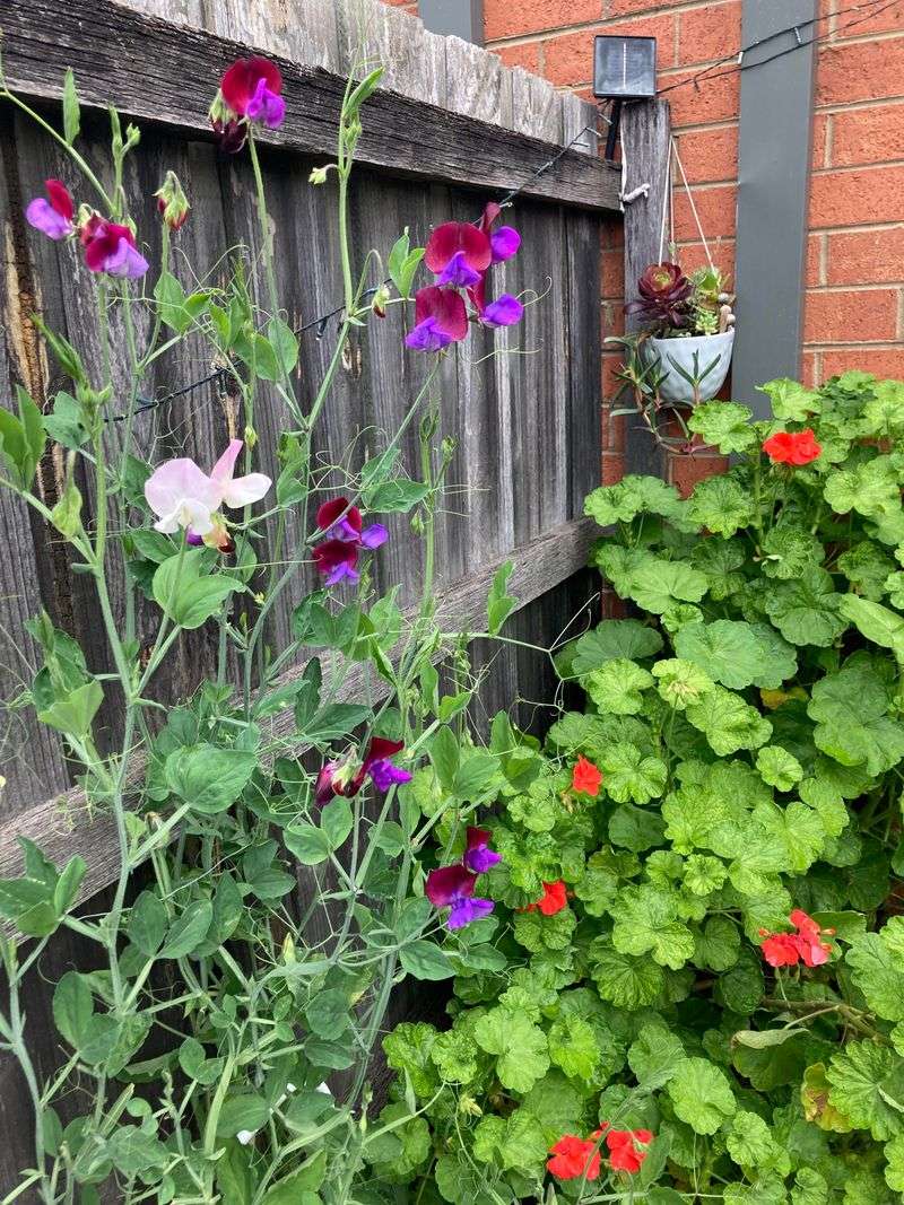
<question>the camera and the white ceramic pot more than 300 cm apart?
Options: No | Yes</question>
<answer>No</answer>
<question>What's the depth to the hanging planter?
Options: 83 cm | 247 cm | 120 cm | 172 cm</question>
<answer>247 cm</answer>
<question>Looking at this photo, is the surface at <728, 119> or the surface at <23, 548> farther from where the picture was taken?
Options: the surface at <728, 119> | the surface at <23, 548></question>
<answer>the surface at <728, 119></answer>
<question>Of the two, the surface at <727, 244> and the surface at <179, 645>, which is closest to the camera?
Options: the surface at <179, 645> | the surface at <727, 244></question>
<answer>the surface at <179, 645></answer>
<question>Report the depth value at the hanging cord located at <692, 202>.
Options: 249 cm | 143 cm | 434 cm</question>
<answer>249 cm</answer>
